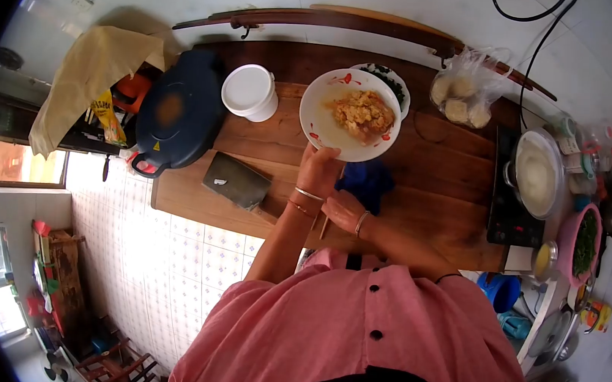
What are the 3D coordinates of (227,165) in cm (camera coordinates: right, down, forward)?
(-22.1, -7.1, 63.1)

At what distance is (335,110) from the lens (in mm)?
426

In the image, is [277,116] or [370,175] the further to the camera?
[277,116]

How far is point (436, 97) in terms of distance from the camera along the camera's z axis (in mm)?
543

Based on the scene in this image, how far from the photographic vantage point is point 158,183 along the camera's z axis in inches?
26.44

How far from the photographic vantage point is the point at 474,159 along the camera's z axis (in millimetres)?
566

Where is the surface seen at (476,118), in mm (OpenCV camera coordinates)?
(481, -211, 516)

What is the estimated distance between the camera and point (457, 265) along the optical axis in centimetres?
56.2

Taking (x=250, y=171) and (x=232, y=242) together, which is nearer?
(x=250, y=171)

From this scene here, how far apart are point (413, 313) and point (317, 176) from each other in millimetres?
255

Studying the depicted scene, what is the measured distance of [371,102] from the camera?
0.401m

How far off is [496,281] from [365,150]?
4.906ft

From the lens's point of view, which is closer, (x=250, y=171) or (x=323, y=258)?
(x=323, y=258)

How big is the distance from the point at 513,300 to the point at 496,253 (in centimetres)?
135.2

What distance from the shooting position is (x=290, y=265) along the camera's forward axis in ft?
1.332

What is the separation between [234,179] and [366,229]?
37.4cm

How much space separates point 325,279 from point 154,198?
0.655 m

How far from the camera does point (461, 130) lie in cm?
56.1

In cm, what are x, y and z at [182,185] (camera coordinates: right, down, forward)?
(-38.7, -1.8, 66.0)

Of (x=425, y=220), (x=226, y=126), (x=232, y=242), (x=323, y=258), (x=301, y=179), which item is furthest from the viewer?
(x=232, y=242)

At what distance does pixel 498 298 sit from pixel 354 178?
153.6 cm

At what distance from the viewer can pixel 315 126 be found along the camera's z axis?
1.412 ft

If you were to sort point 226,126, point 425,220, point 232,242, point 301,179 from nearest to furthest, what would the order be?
1. point 301,179
2. point 425,220
3. point 226,126
4. point 232,242
